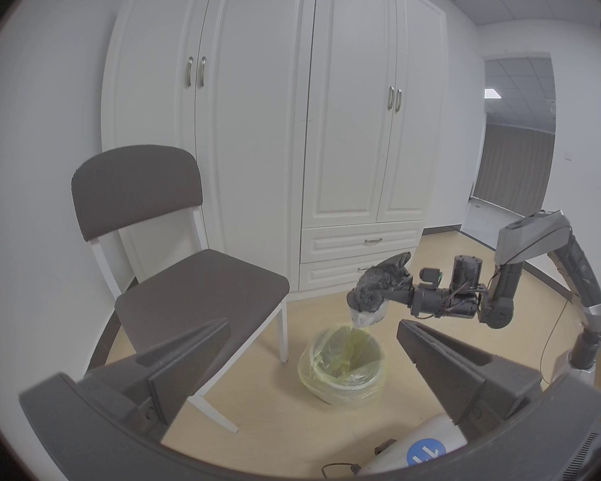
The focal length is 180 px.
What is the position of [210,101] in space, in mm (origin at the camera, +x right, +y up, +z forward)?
(-309, 462, 490)

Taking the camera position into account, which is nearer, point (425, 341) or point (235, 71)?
point (425, 341)

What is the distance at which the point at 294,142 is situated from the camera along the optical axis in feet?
2.062

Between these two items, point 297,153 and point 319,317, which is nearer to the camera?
point 297,153

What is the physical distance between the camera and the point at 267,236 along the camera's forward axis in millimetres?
774

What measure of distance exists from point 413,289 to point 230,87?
2.597 feet

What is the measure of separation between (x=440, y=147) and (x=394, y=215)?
19.14 inches

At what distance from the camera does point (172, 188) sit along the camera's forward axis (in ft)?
1.556

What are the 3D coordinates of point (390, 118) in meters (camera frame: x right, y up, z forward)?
(0.397, 0.542, 0.661)

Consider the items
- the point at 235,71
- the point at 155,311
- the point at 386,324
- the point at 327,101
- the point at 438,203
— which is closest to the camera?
the point at 155,311

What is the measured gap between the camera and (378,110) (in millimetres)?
634

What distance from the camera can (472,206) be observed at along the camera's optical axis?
6.547 ft

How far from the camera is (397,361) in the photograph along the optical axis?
2.144ft

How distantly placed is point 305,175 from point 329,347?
0.621 meters

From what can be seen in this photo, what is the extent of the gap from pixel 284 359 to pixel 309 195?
0.660 metres

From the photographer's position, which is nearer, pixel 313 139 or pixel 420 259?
pixel 313 139

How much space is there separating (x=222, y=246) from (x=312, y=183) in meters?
0.449

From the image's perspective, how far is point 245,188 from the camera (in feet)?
2.173

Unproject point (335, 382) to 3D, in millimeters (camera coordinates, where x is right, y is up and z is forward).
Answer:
(86, -371, 406)

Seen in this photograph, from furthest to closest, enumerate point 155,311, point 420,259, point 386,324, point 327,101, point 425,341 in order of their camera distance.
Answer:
point 420,259 > point 386,324 > point 327,101 > point 155,311 > point 425,341

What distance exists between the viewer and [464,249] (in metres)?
1.580

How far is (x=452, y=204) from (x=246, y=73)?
2.426 meters

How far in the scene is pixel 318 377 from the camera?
0.425 metres
